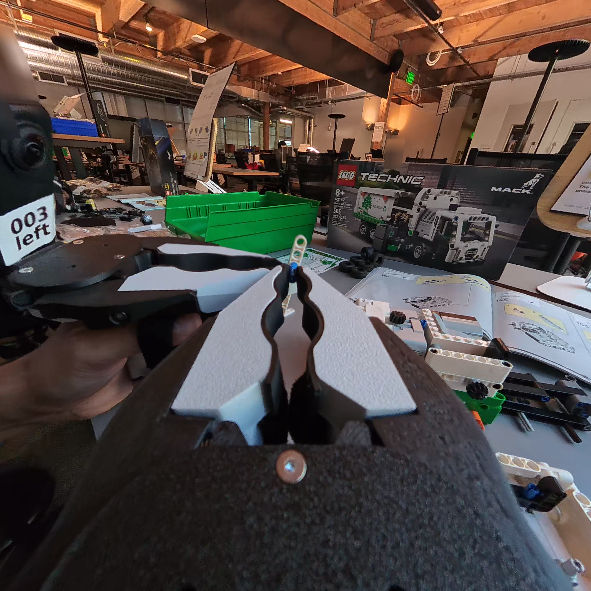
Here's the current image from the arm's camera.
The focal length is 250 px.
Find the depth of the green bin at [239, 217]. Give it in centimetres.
45.9 cm.
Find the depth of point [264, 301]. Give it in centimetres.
10.4 cm.
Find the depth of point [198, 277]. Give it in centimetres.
14.4 cm.
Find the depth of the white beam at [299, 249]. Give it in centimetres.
15.2 cm.
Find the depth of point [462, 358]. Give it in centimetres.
18.4 cm.
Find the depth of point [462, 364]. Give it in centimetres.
18.5 cm.
